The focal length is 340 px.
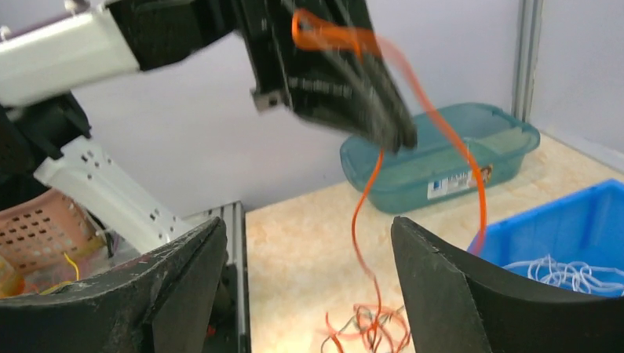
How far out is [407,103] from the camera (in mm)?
783

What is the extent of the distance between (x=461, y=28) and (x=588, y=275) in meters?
0.533

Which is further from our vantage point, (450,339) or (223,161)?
(223,161)

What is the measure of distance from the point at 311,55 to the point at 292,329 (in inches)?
17.06

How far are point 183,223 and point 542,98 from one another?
81.4 cm

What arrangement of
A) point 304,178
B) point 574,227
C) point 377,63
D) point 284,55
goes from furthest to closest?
point 304,178 → point 574,227 → point 284,55 → point 377,63

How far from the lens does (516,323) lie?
5.8 centimetres

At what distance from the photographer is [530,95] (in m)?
0.798

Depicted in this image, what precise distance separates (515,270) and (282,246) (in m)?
0.393

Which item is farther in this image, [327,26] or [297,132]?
[297,132]

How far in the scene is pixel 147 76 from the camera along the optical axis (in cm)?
65.5

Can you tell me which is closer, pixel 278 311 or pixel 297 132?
pixel 278 311

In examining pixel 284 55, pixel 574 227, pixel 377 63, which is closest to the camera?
pixel 377 63

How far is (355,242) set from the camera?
0.617m

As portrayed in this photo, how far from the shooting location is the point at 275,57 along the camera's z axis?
0.659 feet

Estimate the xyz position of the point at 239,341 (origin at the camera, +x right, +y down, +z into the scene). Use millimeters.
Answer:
(-107, 243, 500)

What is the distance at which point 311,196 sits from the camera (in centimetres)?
77.5

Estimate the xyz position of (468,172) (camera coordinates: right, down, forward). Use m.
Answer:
(0.277, -0.008, 0.594)

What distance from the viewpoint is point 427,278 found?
10.4 cm

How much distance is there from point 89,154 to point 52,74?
0.116m

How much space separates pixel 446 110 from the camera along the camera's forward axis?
79.1 centimetres

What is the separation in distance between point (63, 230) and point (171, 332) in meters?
0.808

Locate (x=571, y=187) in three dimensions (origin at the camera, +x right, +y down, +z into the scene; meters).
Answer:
(0.474, 0.019, 0.602)
